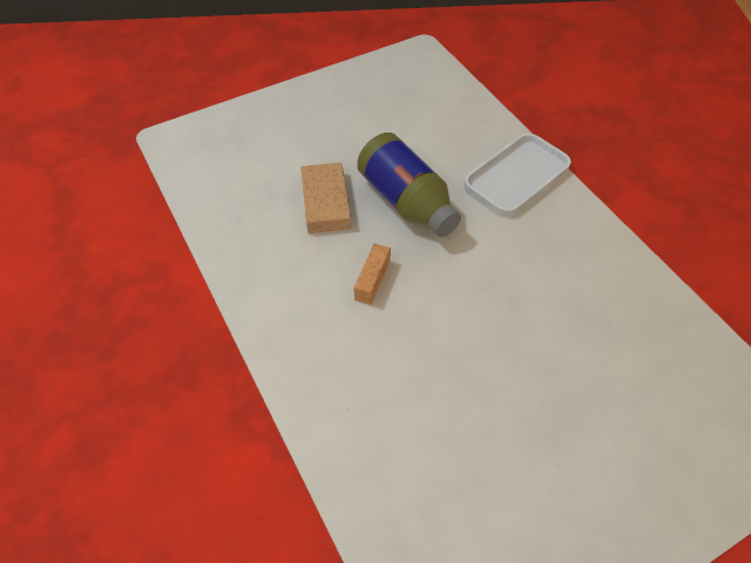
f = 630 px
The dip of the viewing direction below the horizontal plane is 55°.
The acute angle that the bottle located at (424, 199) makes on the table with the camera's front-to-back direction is 35°.
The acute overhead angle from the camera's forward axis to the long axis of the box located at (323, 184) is 8°.
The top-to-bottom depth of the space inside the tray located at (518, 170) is 0.8 cm.
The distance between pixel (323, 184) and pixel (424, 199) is 11.4 cm.
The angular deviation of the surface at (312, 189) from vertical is 90°.
